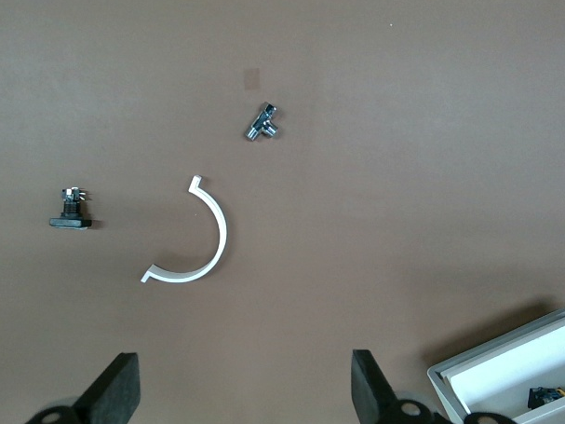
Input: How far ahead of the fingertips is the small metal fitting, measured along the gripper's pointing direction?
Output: I'd say 386 mm.
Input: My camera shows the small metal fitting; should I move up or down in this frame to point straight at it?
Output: In the picture, up.
